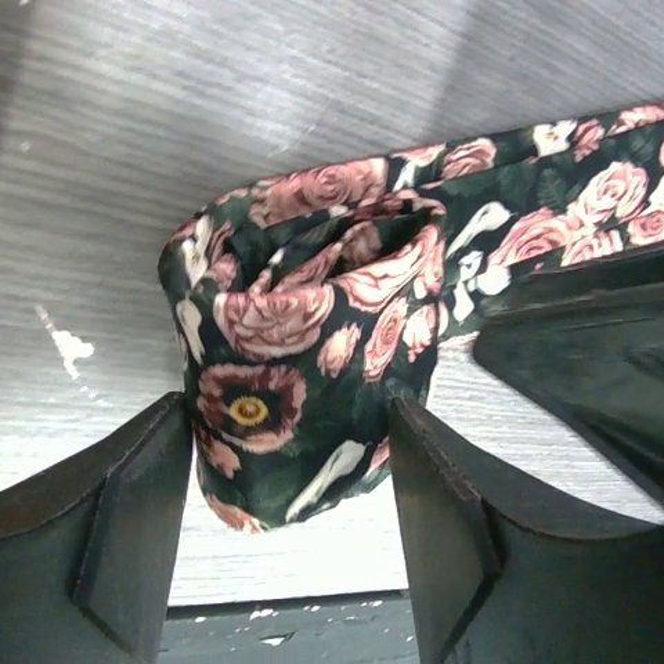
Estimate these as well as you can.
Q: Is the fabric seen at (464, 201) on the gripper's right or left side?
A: right
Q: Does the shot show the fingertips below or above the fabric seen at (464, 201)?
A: Below.
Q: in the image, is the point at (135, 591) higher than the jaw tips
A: No.
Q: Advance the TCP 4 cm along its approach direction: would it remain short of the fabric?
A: Yes.
